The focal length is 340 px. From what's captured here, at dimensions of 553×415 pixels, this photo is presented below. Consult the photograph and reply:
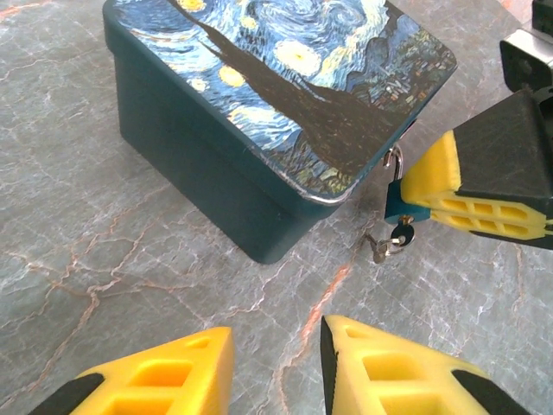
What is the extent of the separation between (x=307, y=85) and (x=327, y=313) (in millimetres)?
118

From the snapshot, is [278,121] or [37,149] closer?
[278,121]

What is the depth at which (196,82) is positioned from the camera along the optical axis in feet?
0.434

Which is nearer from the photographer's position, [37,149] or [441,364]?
[441,364]

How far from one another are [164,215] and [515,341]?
0.756ft

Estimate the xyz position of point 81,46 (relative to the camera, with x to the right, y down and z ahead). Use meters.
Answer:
(-0.124, -0.106, 0.220)

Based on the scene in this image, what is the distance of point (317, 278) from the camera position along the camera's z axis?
192 mm

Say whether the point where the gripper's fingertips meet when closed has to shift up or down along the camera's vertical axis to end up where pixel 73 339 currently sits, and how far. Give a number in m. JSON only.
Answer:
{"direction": "down", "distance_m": 0.021}

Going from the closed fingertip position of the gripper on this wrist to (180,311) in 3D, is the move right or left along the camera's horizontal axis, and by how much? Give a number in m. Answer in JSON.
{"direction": "left", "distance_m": 0.045}

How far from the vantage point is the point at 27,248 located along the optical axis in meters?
0.153

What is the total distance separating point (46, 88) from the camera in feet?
0.644

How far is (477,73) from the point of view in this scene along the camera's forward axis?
38.2 centimetres

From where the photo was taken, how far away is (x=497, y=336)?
0.213 m

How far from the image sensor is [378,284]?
0.668 feet

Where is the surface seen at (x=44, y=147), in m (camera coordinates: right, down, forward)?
(-0.121, -0.032, 0.179)

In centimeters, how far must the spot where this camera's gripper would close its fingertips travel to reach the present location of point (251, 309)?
8.1

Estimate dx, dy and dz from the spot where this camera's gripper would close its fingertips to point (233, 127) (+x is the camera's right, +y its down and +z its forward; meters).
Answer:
(-0.016, -0.065, 0.035)

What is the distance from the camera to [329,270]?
0.198 metres

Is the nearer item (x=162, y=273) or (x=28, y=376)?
(x=28, y=376)

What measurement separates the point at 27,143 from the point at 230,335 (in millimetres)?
162

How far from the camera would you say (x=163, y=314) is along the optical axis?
158mm

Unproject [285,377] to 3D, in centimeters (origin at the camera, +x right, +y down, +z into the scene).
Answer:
(0.6, 8.1, 16.2)

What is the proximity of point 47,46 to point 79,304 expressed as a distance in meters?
0.166

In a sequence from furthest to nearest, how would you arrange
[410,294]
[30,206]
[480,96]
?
[480,96] → [410,294] → [30,206]

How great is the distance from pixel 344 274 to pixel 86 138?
0.166 metres

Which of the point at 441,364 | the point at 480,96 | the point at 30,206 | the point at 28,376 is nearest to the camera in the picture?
the point at 441,364

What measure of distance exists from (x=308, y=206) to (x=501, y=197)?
0.083 meters
